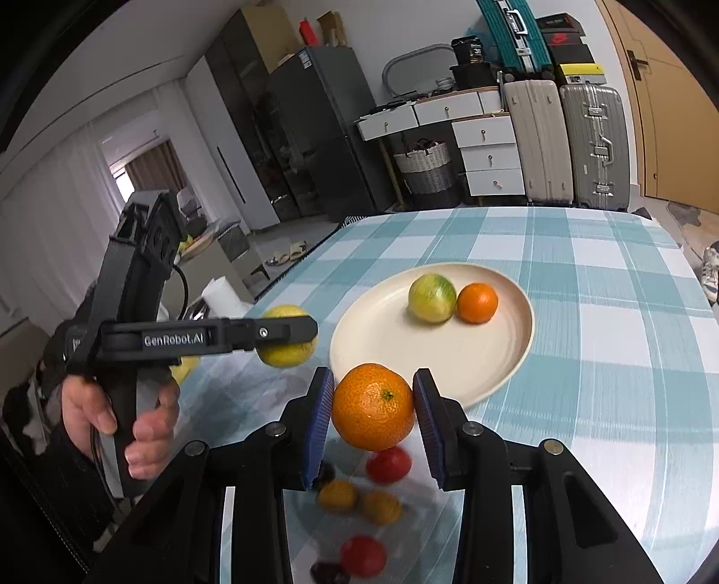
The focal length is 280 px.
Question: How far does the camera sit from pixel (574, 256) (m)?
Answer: 0.280

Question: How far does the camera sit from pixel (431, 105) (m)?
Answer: 1.197

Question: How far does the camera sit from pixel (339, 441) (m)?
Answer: 0.212

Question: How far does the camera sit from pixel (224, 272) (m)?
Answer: 1.115

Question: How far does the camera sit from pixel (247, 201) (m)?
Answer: 2.706

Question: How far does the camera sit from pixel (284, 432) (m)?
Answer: 0.071

